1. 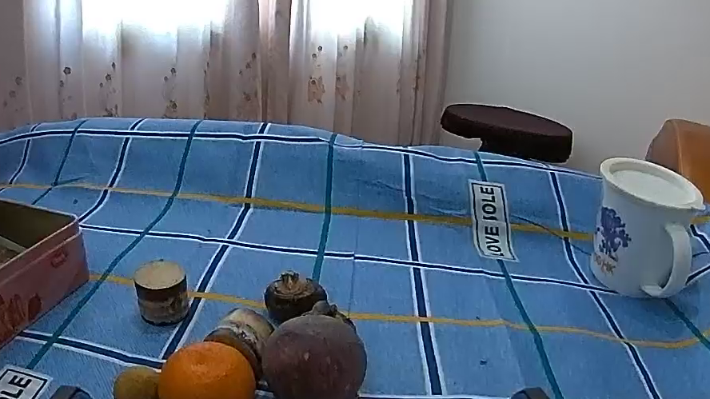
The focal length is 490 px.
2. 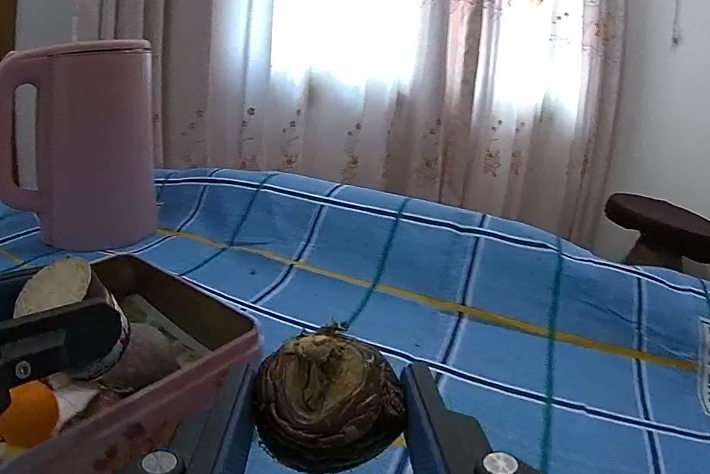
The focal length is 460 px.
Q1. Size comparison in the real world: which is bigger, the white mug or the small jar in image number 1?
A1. the white mug

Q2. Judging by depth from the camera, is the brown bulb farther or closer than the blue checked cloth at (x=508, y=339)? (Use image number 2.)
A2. closer

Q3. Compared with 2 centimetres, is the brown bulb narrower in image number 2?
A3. no

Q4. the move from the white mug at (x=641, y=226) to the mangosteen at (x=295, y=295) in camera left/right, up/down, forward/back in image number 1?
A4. left 27.2 centimetres, down 4.7 centimetres and back 1.2 centimetres

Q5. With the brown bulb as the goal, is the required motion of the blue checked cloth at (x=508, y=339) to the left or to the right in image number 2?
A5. left

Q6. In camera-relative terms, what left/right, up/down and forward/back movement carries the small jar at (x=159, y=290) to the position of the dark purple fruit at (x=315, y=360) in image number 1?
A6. right 9.2 centimetres, down 2.5 centimetres and back 7.1 centimetres

